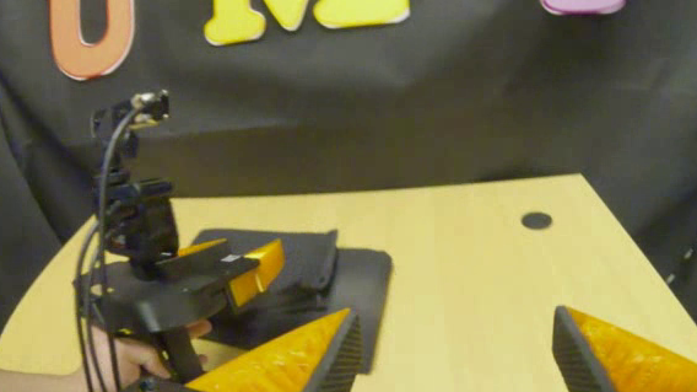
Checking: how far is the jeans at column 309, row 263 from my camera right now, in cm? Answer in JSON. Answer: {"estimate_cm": 59.9}
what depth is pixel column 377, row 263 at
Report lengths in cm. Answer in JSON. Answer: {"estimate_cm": 58.6}
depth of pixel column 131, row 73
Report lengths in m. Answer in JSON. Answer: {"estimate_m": 0.650}
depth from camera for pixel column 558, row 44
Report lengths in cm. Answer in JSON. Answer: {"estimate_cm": 53.8}
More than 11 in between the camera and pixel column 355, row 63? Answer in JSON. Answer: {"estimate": true}
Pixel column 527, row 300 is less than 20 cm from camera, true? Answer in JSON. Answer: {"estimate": false}
